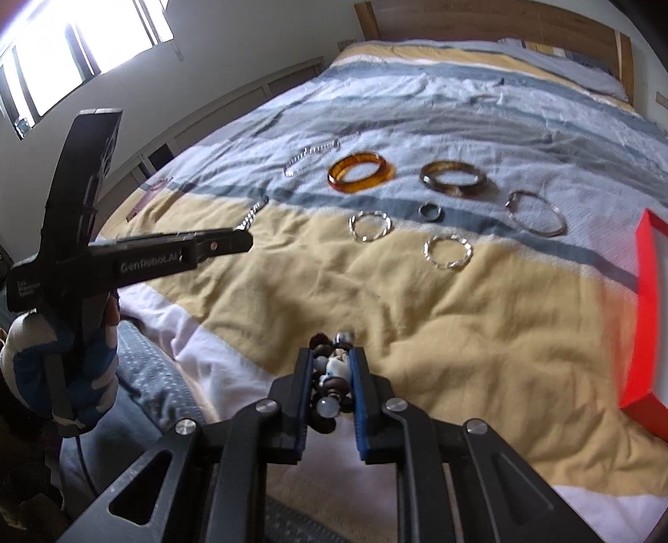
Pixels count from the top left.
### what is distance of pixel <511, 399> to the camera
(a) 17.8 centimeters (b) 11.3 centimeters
(b)

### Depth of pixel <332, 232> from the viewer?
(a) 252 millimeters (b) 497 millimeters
(a)

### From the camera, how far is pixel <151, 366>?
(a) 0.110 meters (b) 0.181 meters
(b)

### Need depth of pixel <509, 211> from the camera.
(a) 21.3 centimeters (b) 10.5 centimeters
(a)

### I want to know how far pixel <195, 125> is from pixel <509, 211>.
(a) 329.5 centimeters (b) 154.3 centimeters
(b)

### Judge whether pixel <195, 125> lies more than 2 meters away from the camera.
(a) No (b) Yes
(a)

